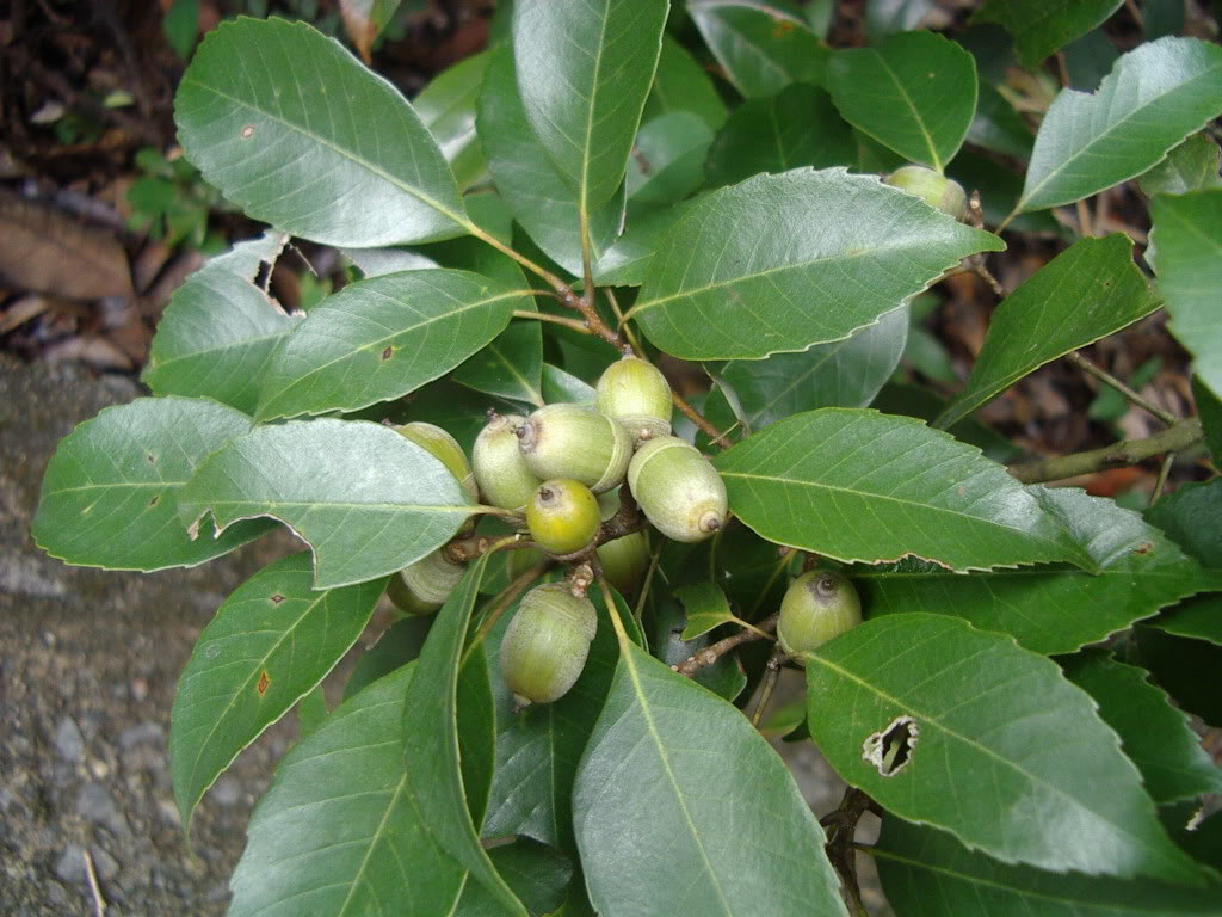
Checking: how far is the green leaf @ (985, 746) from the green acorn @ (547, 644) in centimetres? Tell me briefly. 7.0 centimetres or so.
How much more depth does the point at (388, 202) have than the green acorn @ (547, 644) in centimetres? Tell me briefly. Roughly 4.0 centimetres farther from the camera.
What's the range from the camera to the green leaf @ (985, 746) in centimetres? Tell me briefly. Somewhere near 20.6 centimetres.
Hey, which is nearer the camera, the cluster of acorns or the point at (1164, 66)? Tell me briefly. The cluster of acorns is closer to the camera.
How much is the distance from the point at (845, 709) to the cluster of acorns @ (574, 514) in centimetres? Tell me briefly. Around 5.3 centimetres, point to point.
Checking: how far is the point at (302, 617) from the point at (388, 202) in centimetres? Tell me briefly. Approximately 8.0 centimetres.
